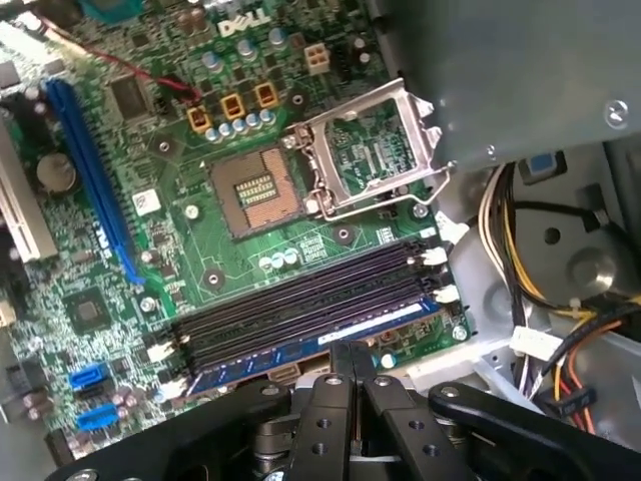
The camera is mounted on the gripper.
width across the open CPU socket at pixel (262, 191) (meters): 0.038
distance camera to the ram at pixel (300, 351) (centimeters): 19.2
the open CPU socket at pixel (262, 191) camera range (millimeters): 211
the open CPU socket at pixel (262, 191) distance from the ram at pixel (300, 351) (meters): 0.085
